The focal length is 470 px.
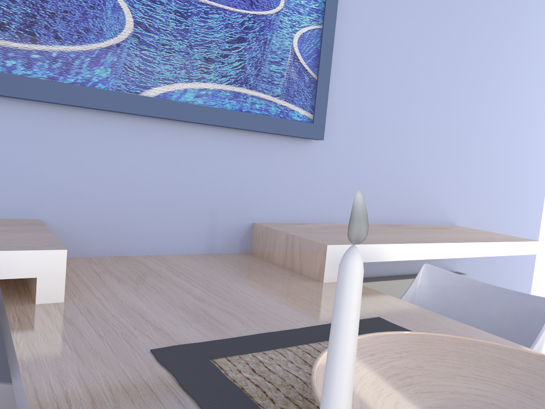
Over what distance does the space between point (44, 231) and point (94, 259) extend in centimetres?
28

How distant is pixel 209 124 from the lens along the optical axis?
5.48 feet

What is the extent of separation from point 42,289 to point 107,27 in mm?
813

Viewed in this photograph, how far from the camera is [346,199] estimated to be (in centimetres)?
212

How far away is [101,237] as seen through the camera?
1.56 meters

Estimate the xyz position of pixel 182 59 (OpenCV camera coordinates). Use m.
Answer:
(-0.30, -0.48, 1.56)

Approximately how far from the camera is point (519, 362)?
79 centimetres

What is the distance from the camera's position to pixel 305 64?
183 cm

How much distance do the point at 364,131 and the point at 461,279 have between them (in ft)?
2.79

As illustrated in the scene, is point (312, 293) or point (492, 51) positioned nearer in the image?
point (312, 293)

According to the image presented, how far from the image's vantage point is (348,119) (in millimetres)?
2074

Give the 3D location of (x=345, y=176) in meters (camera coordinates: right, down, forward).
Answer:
(0.33, -0.13, 2.11)

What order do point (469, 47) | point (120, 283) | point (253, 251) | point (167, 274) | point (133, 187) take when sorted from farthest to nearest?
point (469, 47), point (253, 251), point (133, 187), point (167, 274), point (120, 283)

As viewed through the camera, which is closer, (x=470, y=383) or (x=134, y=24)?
(x=470, y=383)

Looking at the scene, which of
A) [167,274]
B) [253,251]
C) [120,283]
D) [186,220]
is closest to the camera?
[120,283]

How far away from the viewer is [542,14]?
9.13ft

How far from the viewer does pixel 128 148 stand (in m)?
1.57

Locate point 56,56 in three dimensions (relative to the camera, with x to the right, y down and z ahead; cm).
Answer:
(-62, -43, 136)

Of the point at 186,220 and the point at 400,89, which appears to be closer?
the point at 186,220

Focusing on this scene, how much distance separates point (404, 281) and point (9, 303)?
1756 mm

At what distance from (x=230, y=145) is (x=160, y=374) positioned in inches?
44.1

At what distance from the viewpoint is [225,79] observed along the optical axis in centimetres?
166

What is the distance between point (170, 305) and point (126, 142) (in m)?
0.67
